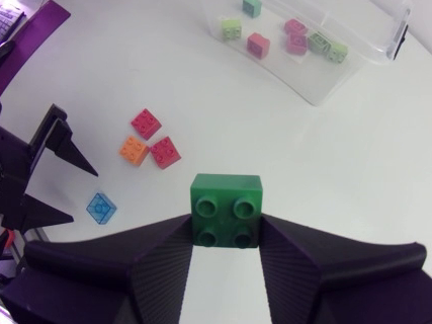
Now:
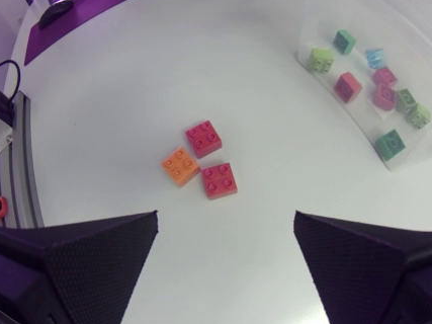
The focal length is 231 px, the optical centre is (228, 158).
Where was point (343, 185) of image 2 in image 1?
[271, 129]
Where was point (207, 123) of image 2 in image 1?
[145, 110]
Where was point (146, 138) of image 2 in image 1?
[103, 137]
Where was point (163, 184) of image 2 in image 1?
[125, 169]
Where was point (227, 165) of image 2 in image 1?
[166, 138]
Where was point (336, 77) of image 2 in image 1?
[246, 40]
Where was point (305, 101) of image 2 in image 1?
[223, 69]
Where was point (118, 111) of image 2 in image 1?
[77, 123]
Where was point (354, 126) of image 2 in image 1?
[272, 77]
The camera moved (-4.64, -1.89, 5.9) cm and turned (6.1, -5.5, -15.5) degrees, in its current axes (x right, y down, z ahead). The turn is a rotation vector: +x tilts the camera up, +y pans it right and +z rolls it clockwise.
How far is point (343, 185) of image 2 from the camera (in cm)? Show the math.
Match in image 1: (271, 129)
Lens distortion: too large to triangulate
Estimated depth ≈ 25.6 cm
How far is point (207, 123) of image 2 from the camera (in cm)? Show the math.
Match in image 1: (145, 110)
Lens distortion: too large to triangulate
Estimated depth ≈ 26.3 cm
